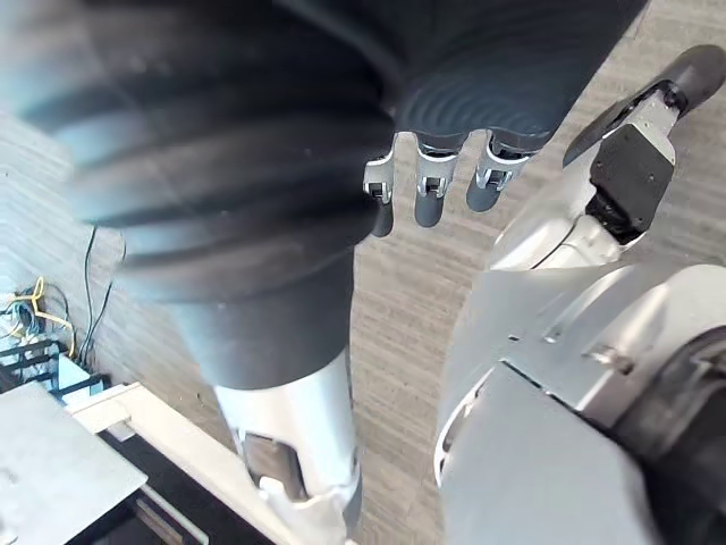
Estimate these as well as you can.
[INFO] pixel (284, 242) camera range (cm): 5
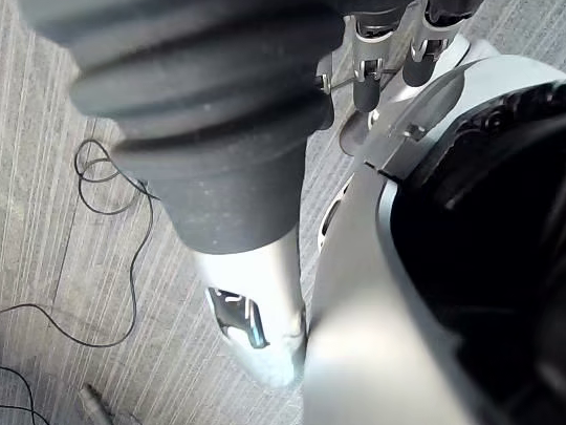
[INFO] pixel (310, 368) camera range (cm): 7
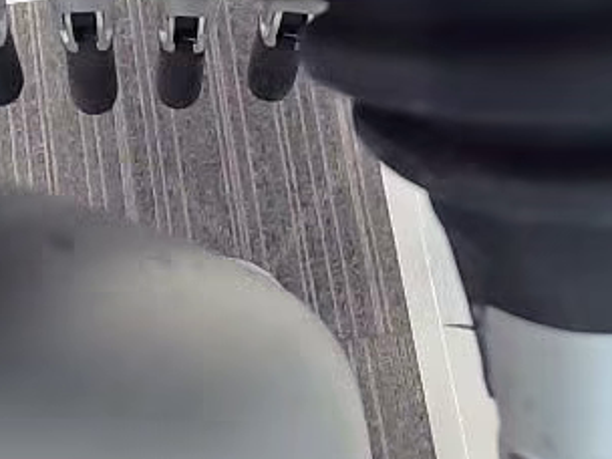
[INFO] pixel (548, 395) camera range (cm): 9
